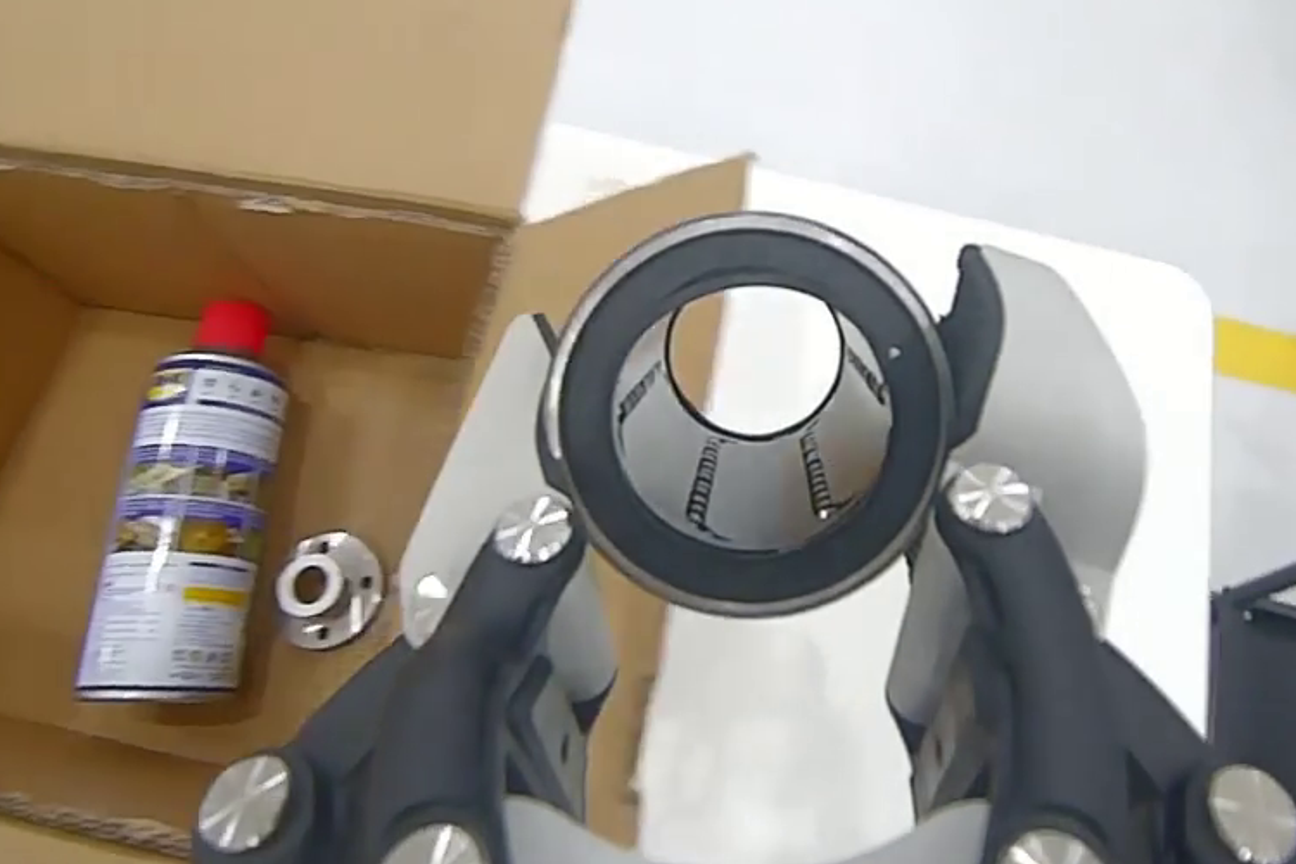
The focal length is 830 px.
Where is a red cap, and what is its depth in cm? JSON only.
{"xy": [234, 327], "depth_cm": 41.7}
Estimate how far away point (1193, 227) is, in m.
1.468
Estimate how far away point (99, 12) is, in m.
0.349
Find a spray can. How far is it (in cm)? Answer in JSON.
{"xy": [165, 631], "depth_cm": 34.2}
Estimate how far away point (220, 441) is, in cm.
38.3
